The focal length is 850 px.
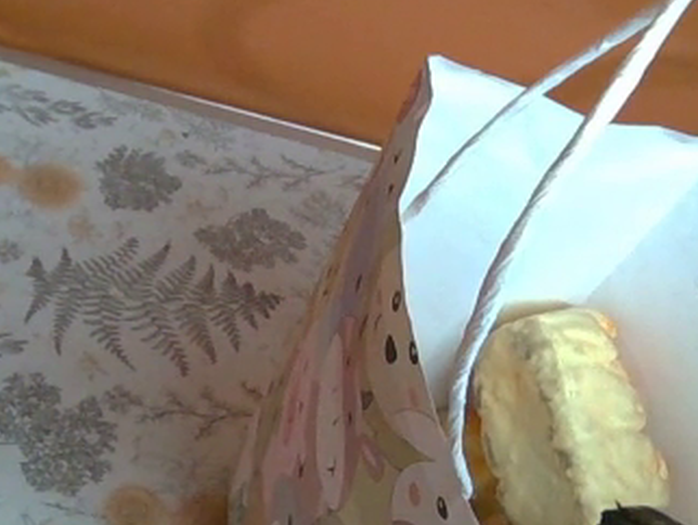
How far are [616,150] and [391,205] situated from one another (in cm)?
9.9

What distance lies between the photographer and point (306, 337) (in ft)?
0.932

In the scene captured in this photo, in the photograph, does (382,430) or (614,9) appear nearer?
(382,430)

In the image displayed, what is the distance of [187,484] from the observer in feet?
1.421

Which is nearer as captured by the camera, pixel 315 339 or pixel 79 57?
pixel 315 339

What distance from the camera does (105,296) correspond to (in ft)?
1.616

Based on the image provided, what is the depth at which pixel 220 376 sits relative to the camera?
1.586 feet

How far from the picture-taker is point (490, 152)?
0.275 metres

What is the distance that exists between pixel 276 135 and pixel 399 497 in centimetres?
49.9

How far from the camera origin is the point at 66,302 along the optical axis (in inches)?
18.94

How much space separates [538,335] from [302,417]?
10.0 cm

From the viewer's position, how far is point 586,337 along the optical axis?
31.7cm

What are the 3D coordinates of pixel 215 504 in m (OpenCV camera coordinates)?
(-0.069, 0.125, 0.432)

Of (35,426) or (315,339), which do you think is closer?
(315,339)

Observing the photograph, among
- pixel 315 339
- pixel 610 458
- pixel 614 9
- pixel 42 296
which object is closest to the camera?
pixel 315 339

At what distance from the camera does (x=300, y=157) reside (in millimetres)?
631

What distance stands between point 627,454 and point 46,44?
1.728ft

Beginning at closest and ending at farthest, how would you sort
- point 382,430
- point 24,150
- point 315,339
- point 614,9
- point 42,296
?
1. point 382,430
2. point 315,339
3. point 42,296
4. point 24,150
5. point 614,9

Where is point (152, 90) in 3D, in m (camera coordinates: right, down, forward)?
(-0.152, -0.133, 0.641)

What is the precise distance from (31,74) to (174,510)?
34.9cm

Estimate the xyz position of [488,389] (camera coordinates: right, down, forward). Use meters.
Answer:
(0.054, 0.050, 0.340)

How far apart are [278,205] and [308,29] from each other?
13.9 cm

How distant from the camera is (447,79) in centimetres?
26.5
